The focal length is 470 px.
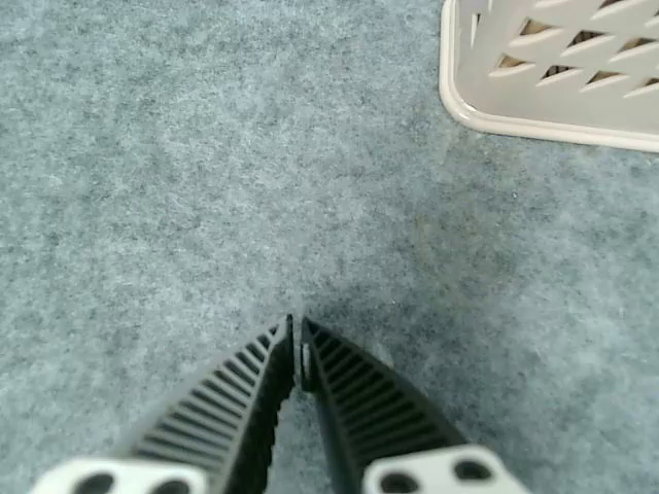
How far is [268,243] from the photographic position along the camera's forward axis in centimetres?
15.7

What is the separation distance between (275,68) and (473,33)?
7.0 centimetres

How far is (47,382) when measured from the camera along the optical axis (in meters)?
0.148

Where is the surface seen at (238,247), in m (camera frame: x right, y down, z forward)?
(-0.027, 0.002, 0.156)

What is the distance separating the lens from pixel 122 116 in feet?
0.521

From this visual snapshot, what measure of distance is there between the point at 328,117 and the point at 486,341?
94 mm

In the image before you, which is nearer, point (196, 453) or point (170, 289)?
point (196, 453)

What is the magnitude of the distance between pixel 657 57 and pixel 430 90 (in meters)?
0.070

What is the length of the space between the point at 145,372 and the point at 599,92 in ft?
0.576

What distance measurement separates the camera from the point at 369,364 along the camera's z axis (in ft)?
0.376

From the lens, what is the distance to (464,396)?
15.3cm

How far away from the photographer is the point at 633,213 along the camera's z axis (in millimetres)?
169

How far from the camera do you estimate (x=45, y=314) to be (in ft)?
0.477

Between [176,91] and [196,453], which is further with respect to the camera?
[176,91]

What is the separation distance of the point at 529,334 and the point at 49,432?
157 mm

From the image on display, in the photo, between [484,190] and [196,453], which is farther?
[484,190]

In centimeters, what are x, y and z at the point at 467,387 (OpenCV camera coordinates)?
(4.8, 4.8, 15.3)

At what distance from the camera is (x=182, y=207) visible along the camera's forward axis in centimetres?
15.6

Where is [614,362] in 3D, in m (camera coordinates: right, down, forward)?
(0.099, 0.041, 0.158)

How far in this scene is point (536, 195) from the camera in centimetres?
16.8

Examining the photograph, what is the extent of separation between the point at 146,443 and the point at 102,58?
0.131 m
